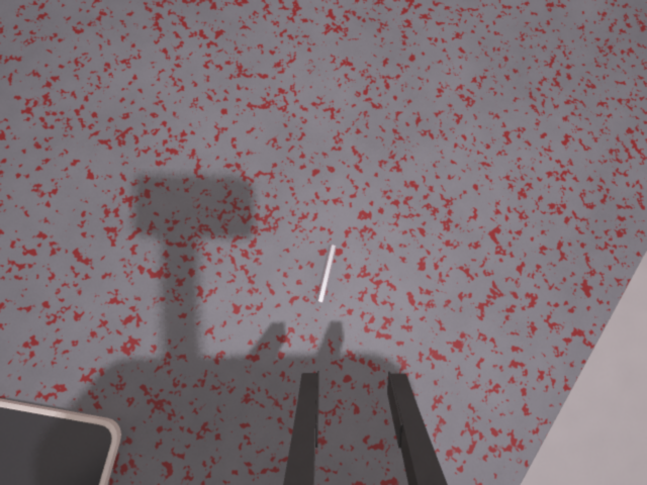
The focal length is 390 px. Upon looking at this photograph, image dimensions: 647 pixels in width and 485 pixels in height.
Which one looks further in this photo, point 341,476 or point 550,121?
point 550,121

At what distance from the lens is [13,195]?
23.2cm

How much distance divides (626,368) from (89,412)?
125.4 centimetres

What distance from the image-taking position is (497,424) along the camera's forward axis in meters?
0.231

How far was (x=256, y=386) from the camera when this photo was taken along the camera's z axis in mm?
222

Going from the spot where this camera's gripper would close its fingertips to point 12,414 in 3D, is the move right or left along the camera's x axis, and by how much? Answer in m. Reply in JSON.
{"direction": "left", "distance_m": 0.169}

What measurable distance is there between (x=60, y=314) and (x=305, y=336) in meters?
0.138

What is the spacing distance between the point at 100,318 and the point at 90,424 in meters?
0.055

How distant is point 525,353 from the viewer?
0.795 ft

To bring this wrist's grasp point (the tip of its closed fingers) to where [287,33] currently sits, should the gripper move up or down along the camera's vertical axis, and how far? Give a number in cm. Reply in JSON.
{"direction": "up", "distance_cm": 19.7}

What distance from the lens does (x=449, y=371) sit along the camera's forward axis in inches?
9.26

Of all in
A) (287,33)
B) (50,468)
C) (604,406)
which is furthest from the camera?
(604,406)

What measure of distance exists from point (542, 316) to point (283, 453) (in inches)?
7.00

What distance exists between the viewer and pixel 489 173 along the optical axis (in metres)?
0.267

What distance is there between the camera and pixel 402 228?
9.92 inches

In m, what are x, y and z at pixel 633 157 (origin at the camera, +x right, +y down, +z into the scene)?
(0.223, -0.061, 0.282)

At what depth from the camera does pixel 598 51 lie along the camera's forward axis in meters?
0.300

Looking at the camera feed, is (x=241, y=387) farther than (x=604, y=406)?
No

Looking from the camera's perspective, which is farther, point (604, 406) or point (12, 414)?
point (604, 406)

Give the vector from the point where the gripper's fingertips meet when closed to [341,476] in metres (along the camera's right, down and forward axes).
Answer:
(-0.001, 0.079, 0.075)

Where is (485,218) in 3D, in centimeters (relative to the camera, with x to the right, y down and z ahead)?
(10.7, -1.6, 26.0)

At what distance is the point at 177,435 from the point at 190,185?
14.4 cm

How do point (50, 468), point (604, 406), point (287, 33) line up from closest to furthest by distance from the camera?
point (50, 468), point (287, 33), point (604, 406)

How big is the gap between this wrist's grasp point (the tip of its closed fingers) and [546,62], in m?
0.284

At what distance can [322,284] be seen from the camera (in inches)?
9.26

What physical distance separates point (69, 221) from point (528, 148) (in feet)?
0.988

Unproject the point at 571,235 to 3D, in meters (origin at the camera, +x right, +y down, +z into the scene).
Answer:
(0.166, -0.004, 0.263)
